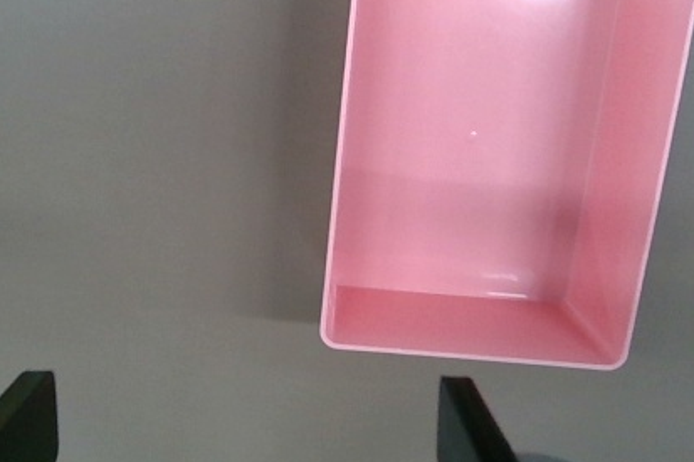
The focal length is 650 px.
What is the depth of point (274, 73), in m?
0.567
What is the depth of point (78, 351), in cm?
62.3
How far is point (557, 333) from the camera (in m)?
0.548
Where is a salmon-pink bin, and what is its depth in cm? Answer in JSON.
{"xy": [515, 61], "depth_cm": 55.9}
